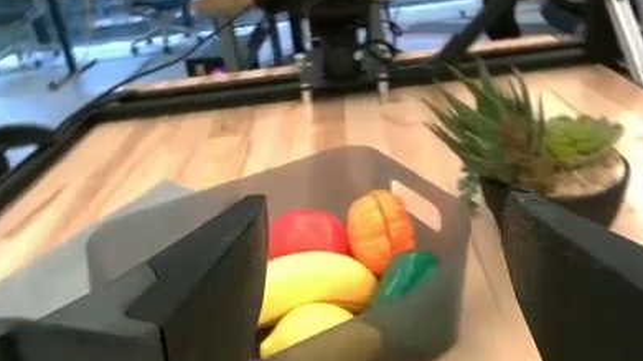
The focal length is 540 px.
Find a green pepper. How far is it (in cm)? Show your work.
Position in the image: (413, 266)
Opposite edges: (374, 297), (430, 253)
Size in the image = sqrt((430 - 374)**2 + (297 - 253)**2) = 71 px
Real size ~ 4.0 cm
Depth = focal length * real size / size in the image = 540 * 4.0 / 71 = 30.4 cm
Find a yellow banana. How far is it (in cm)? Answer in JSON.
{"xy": [317, 276], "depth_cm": 29.7}
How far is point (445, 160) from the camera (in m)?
0.530
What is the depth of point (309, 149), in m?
0.598
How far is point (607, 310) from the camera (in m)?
0.070
